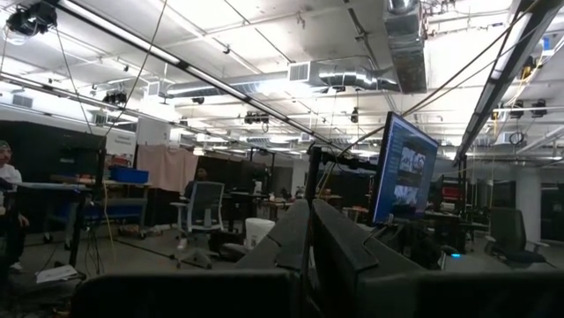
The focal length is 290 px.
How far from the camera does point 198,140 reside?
551.3 cm

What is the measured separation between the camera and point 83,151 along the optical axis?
9.019ft

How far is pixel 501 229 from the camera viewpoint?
3605mm

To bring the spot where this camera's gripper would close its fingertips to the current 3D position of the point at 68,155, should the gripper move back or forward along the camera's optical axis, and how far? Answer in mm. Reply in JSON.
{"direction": "forward", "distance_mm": 2578}

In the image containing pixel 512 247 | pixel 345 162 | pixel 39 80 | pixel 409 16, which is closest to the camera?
pixel 345 162

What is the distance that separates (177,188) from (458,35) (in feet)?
15.640

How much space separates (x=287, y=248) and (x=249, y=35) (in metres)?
3.801

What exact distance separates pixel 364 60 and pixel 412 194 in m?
2.958

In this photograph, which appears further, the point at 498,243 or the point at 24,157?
the point at 498,243

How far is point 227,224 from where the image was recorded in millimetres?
4399

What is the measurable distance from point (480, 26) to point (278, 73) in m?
2.339

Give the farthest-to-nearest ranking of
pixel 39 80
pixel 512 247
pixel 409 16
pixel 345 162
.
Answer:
pixel 39 80
pixel 512 247
pixel 409 16
pixel 345 162

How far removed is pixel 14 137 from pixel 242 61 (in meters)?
2.648

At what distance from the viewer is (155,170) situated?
523.6 cm

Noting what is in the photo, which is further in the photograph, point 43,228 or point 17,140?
point 43,228

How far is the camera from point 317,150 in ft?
4.497

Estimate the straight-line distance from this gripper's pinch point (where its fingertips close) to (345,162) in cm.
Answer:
130.3

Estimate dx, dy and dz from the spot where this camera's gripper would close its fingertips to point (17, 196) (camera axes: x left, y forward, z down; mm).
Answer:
(2312, 2324, 281)

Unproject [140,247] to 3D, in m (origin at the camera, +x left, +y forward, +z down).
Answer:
(2.098, 4.136, 1.254)

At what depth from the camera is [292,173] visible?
16.176 ft

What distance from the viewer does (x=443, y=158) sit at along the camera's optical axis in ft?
14.942

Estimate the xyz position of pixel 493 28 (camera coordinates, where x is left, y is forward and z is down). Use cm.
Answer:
(-209.3, 282.2, -132.5)

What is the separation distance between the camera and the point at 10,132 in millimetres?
2482

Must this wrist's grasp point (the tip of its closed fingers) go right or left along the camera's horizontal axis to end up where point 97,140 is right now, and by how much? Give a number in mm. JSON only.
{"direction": "left", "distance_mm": 1866}

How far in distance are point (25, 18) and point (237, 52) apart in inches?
92.96

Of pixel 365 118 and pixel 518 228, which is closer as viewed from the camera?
pixel 518 228

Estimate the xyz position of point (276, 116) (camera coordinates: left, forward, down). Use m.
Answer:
(0.143, 4.962, -0.786)
